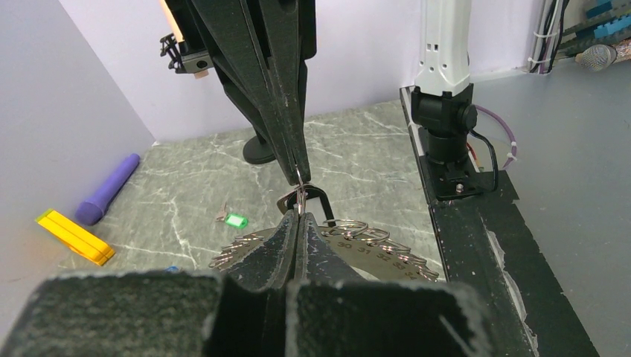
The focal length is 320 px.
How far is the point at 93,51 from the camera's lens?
0.78 meters

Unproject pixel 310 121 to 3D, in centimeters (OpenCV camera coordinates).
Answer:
(-1.0, -14.5, 79.1)

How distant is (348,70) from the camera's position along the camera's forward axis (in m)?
0.77

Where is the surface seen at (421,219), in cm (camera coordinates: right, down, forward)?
(16.3, 5.9, 49.1)

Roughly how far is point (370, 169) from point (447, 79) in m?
0.22

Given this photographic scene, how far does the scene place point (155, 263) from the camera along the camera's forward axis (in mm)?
564

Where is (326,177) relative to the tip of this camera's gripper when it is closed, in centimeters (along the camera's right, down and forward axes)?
(2.8, -2.3, 46.7)

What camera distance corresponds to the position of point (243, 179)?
681 mm

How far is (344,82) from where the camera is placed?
79.1cm

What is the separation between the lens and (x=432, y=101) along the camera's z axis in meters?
0.46

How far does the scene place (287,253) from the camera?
0.09 m

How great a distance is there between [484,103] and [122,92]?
0.89 meters

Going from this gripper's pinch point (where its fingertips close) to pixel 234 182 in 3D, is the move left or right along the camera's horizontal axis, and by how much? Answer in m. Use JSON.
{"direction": "left", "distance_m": 0.165}

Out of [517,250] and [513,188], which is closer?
[517,250]

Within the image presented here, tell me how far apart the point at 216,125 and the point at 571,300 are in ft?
2.77

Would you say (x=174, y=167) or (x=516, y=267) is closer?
(x=516, y=267)

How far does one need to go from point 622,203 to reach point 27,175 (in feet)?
3.18

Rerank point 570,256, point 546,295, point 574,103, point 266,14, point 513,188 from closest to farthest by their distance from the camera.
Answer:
1. point 266,14
2. point 546,295
3. point 570,256
4. point 513,188
5. point 574,103

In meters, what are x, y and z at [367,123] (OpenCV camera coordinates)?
(0.119, -0.127, 0.720)

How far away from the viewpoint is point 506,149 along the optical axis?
548 mm

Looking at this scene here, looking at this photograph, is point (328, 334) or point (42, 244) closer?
point (328, 334)

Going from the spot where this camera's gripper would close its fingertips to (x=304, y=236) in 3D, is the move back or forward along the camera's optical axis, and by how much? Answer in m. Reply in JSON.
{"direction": "back", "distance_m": 0.040}

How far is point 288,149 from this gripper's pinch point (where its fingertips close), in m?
0.03

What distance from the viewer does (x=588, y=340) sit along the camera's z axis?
12.66 inches

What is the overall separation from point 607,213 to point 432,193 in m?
0.22

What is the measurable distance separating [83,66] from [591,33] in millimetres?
1145

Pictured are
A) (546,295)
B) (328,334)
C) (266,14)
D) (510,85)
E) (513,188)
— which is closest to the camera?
(328,334)
